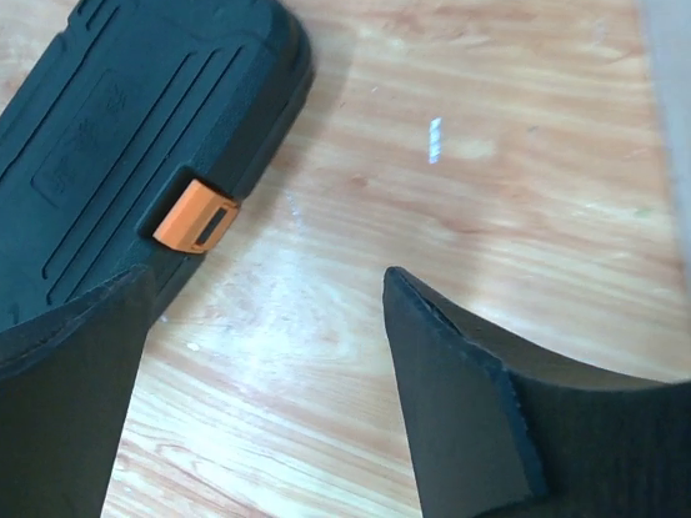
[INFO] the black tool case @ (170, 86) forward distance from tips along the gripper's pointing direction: 5.3 inches
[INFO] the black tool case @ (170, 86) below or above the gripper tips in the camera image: above
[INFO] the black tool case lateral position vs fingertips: 2.2 inches to the left
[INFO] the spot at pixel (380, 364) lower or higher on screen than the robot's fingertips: lower
